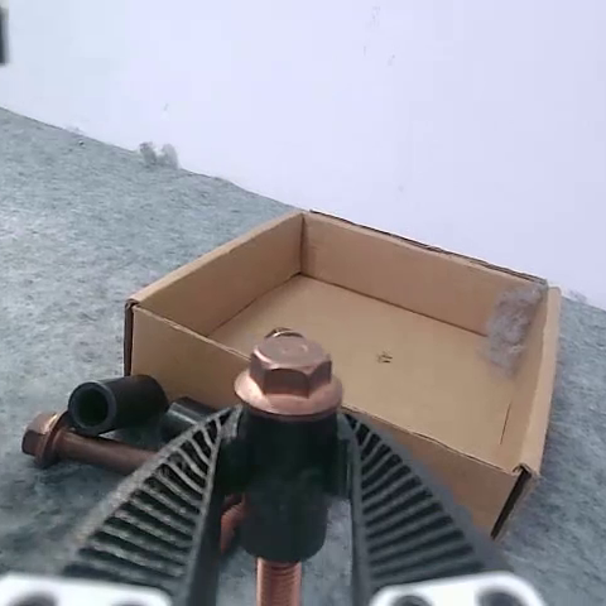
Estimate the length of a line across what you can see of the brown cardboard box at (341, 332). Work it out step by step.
Actual size ≈ 15.6 cm
Opposite edges: (186, 266), (547, 420)
Size in the image = √((547 - 186)² + (420 - 266)²) = 392 px
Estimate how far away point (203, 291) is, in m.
0.258
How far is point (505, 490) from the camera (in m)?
0.177
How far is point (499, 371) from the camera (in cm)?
29.4
